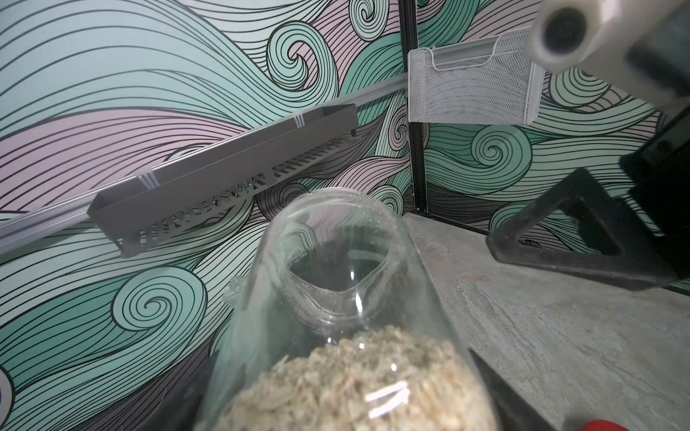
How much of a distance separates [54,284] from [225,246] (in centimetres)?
24.5

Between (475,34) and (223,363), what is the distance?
27.93 inches

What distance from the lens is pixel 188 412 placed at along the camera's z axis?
2.66 inches

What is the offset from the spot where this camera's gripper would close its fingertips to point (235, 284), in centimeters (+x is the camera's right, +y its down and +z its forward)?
(-22.8, 8.0, 42.9)

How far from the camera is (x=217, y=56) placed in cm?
40.9

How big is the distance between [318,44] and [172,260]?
500mm

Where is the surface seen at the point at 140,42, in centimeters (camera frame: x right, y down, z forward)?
(-29.0, -24.2, 35.0)

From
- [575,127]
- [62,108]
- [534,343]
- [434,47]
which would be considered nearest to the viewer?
[62,108]

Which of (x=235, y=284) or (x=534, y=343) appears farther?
(x=235, y=284)

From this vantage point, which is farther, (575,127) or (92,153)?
(575,127)

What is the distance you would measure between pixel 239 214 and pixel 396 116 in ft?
1.63

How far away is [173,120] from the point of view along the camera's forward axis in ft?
1.30

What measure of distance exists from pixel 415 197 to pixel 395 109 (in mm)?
288

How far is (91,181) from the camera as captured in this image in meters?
0.36

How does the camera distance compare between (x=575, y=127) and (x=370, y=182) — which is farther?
(x=370, y=182)

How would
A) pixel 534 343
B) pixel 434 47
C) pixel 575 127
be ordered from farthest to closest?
pixel 434 47, pixel 575 127, pixel 534 343

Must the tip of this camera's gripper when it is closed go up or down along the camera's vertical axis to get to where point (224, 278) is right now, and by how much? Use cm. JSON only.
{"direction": "down", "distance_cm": 6.9}

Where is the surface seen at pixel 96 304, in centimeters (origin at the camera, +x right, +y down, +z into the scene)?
(-41.0, 13.3, 40.6)

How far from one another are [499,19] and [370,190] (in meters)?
0.45

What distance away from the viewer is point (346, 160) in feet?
2.10

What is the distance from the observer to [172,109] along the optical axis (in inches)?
15.47

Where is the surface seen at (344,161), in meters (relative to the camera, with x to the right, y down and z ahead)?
(0.011, -0.143, 0.638)

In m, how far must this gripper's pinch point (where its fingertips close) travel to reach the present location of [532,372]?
0.45

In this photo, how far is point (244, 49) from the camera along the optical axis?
430 mm

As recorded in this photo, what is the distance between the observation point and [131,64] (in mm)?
351

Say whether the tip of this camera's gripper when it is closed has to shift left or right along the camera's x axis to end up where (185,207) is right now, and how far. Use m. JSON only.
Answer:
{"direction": "left", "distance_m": 0.198}

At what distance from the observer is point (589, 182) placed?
0.14 meters
